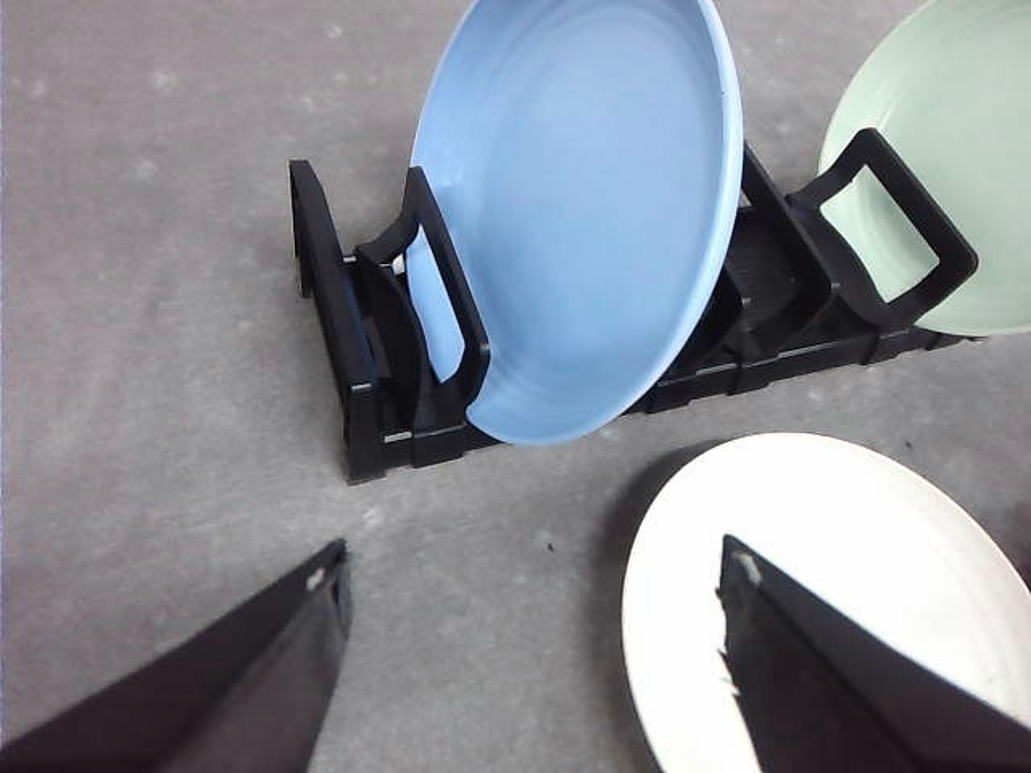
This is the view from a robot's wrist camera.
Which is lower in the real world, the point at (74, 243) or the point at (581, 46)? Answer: the point at (74, 243)
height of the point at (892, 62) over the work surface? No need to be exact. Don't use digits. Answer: ten centimetres
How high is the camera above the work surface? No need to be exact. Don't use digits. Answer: thirty-one centimetres
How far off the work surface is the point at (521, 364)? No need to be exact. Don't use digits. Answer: four centimetres
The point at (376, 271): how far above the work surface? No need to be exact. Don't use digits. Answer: four centimetres
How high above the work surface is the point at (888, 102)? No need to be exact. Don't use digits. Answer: eight centimetres
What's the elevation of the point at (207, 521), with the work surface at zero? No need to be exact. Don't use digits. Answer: zero centimetres
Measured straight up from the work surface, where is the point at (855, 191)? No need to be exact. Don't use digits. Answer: five centimetres
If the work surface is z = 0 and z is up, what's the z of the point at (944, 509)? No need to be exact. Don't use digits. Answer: two centimetres
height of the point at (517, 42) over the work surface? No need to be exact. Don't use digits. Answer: twelve centimetres
